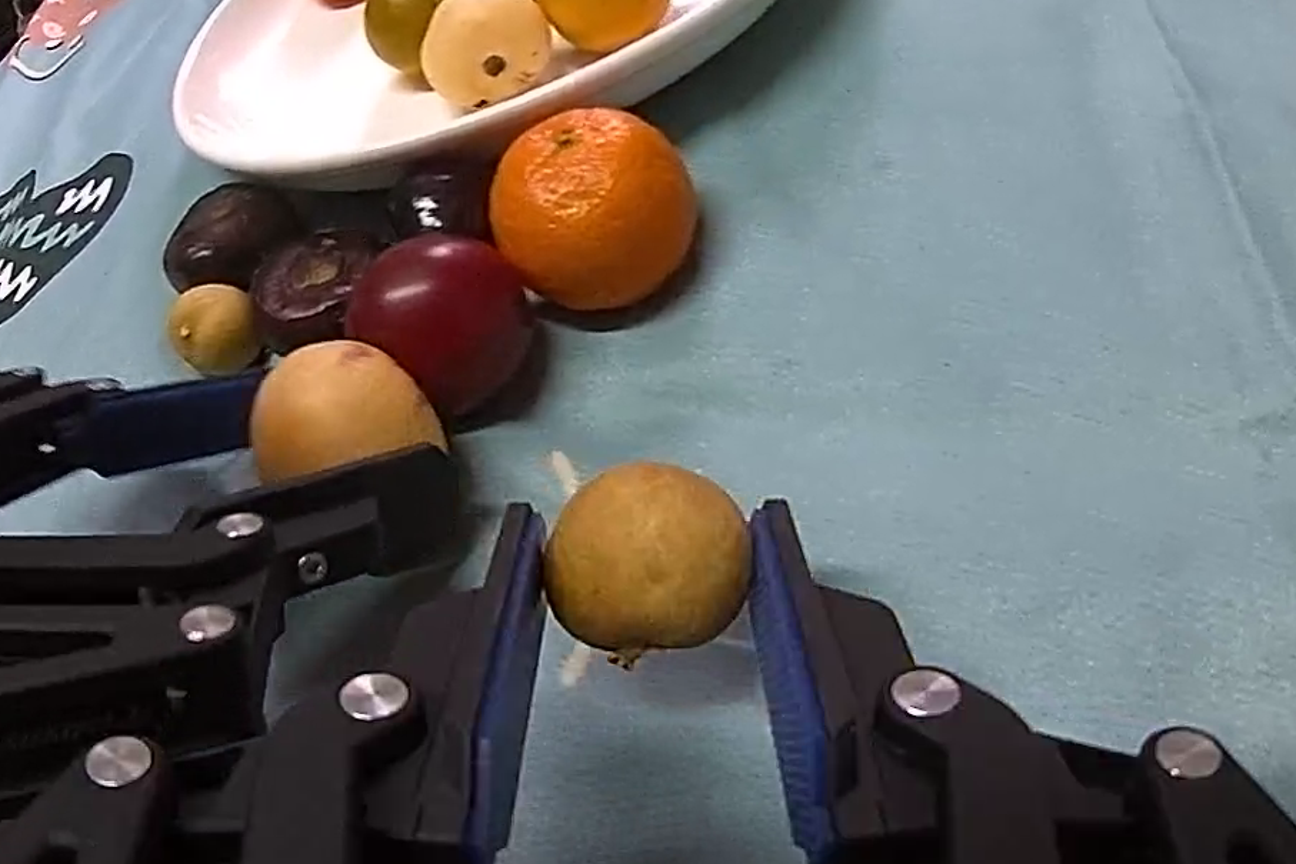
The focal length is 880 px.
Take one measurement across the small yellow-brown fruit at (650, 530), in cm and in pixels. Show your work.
Real size ~ 2.6 cm
Opposite edges: (643, 654), (655, 463)
Apparent size = sqrt((655 - 643)**2 + (654 - 463)**2) = 191 px
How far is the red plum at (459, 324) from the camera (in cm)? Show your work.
Real size ~ 3.8 cm
Opposite edges: (379, 257), (516, 373)
Apparent size = sqrt((516 - 379)**2 + (373 - 257)**2) = 180 px
Distance = focal length * real size / apparent size = 880 * 3.8 / 180 = 18.6 cm
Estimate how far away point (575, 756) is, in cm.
13.4
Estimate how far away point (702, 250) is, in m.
0.207
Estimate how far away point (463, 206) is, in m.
0.208
